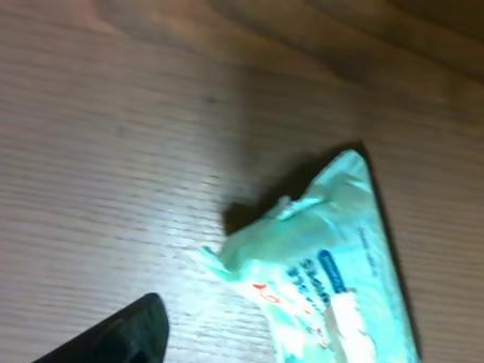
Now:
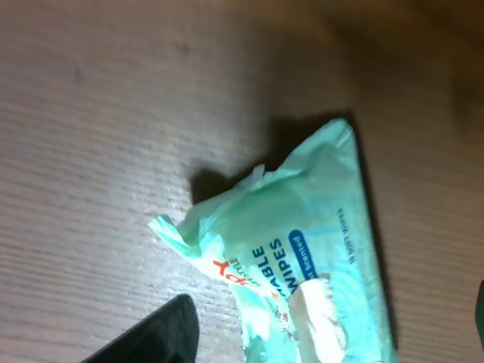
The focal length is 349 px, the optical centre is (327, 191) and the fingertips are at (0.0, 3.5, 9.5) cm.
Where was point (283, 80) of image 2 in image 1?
[298, 120]
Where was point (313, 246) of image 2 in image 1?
[340, 263]
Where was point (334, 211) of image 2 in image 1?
[355, 231]
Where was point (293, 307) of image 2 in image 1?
[327, 321]
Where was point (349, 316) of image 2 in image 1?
[376, 327]
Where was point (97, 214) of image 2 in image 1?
[140, 252]
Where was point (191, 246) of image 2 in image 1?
[232, 272]
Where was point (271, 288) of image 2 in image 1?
[306, 304]
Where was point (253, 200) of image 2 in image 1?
[283, 227]
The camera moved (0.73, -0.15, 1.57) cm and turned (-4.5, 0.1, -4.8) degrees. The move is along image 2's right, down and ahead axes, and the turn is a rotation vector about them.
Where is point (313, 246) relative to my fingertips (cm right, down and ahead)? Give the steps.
In image 1: (340, 263)
Lens distortion: small
Without the rotation = (340, 263) rotated by (4.5, -0.1, 4.8) degrees = (334, 236)
Disparity in x = 334 - 313 = 21 px
Pixels from centre = 334 - 327 = 7 px
Depth = (focal length * move right - pixels from centre * move ahead) / disparity = (349 * 0.73 - 7 * 1.57) / 21 = (254.77 - 10.99) / 21 = 243.78 / 21 = 11.6 cm
Right of the camera = (x - centre x) * depth / focal length = (313 - 327) * 11.6 / 349 = -0.5 cm
Down from the camera = (y - centre y) * depth / focal length = (246 - 191) * 11.6 / 349 = 1.8 cm
From the fingertips = (right, down, depth) - fingertips = (-0.5, 1.8, 11.6) - (0.0, 3.5, 9.5) = (-0.5, -1.7, 2.1) cm
Between the fingers? no
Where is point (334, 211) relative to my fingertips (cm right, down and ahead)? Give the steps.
In image 1: (355, 231)
Lens distortion: small
Without the rotation = (355, 231) rotated by (4.5, -0.1, 4.8) degrees = (352, 206)
Disparity in x = 352 - 334 = 18 px
Pixels from centre = 352 - 327 = 25 px
Depth = (focal length * move right - pixels from centre * move ahead) / disparity = (349 * 0.73 - 25 * 1.57) / 18 = (254.77 - 39.25) / 18 = 215.52 / 18 = 12.0 cm
Right of the camera = (x - centre x) * depth / focal length = (334 - 327) * 12.0 / 349 = 0.2 cm
Down from the camera = (y - centre y) * depth / focal length = (211 - 191) * 12.0 / 349 = 0.7 cm
From the fingertips = (right, down, depth) - fingertips = (0.2, 0.7, 12.0) - (0.0, 3.5, 9.5) = (0.2, -2.8, 2.5) cm
Between the fingers? no
